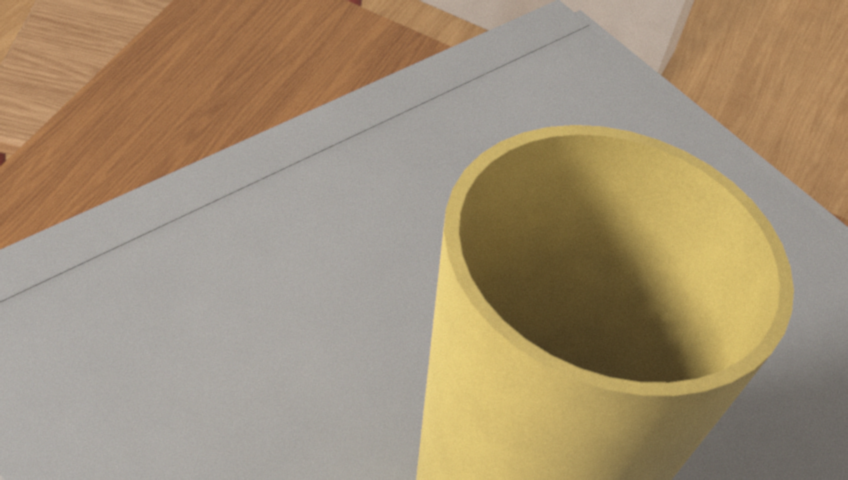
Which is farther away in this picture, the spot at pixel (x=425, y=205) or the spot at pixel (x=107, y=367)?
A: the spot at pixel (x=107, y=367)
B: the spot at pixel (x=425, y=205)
B: the spot at pixel (x=425, y=205)
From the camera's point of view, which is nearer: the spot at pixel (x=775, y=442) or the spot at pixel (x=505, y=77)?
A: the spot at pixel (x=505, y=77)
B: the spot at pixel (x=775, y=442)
B: the spot at pixel (x=775, y=442)
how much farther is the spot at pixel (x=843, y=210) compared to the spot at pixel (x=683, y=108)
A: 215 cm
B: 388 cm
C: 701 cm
A: 215 cm
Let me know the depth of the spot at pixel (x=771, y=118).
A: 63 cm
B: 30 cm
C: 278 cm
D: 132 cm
C: 278 cm
